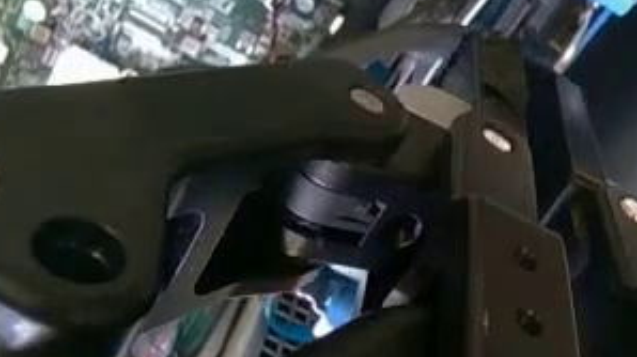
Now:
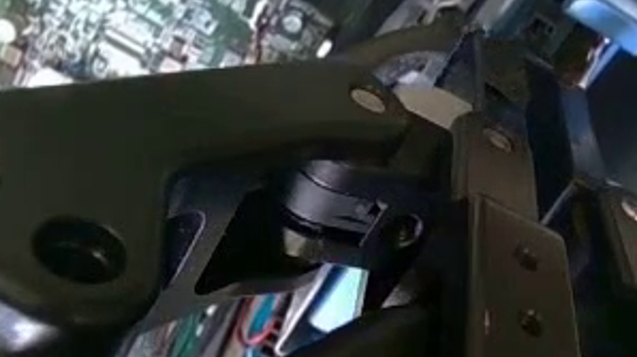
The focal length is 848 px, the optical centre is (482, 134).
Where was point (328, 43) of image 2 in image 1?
[339, 19]
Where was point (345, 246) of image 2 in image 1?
on the gripper
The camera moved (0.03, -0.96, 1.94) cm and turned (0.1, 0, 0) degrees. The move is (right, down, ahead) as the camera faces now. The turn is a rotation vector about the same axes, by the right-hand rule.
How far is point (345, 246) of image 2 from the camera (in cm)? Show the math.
Match in image 1: it moves with the camera, so can't triangulate
Depth by eye: about 10.7 cm
